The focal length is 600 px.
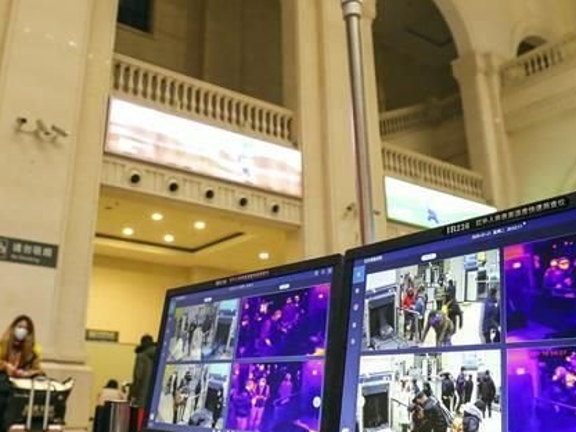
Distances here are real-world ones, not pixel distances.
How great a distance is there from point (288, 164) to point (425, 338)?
789 centimetres

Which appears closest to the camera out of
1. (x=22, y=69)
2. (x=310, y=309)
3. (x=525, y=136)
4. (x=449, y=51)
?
(x=310, y=309)

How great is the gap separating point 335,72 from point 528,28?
6168 millimetres

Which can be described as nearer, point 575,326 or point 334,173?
point 575,326

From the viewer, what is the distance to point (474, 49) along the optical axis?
39.5 ft

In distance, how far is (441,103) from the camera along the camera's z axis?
13.6 metres

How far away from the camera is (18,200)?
6130 mm

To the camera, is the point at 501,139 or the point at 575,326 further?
the point at 501,139

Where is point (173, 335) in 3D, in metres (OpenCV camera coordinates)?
(-0.36, 0.37, 1.87)

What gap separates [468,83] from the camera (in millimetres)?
12065

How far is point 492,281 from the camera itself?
1114 millimetres

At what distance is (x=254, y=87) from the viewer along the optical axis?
41.3 feet

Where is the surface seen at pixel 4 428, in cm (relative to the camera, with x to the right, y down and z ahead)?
(-212, 157, 433)

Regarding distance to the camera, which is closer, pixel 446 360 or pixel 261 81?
pixel 446 360

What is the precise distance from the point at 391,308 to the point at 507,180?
11.1m

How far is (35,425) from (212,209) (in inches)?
162

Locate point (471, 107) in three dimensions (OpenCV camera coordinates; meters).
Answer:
(3.48, -2.14, 11.93)

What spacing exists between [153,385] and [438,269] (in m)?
1.08

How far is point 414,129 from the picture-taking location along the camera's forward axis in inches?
556

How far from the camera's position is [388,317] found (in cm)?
126

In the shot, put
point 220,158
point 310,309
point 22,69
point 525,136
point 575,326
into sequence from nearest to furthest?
point 575,326 < point 310,309 < point 22,69 < point 220,158 < point 525,136

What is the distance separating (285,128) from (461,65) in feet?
15.6

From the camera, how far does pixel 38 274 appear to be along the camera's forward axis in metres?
6.12
